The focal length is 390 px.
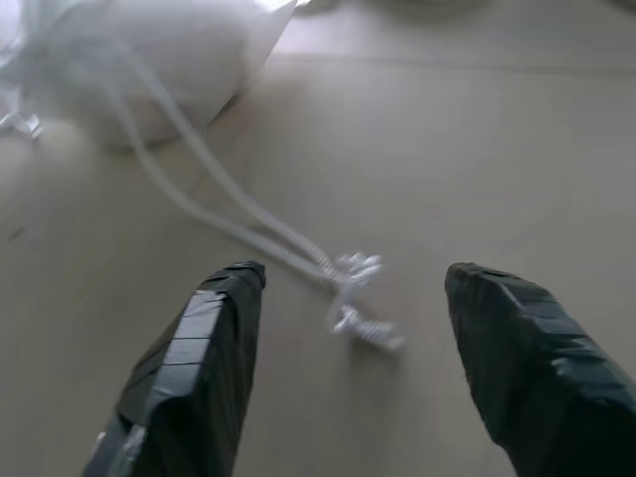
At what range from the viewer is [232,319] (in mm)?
71

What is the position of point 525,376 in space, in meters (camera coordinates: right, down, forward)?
(0.036, 0.022, 0.064)

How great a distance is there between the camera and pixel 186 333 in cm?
6.5

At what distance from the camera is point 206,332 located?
6.4cm

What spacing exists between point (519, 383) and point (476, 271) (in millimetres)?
28

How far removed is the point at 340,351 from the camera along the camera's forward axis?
133 millimetres

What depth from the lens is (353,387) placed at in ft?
0.402

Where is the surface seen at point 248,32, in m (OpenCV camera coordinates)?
(-0.039, -0.136, 0.252)

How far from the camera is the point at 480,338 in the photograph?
8.2 cm

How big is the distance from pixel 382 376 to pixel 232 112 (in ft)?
0.686

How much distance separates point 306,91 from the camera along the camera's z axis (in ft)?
0.896

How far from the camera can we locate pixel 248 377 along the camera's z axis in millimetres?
81

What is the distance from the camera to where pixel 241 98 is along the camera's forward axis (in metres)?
0.278

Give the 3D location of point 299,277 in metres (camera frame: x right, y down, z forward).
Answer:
(-0.004, 0.015, 0.161)
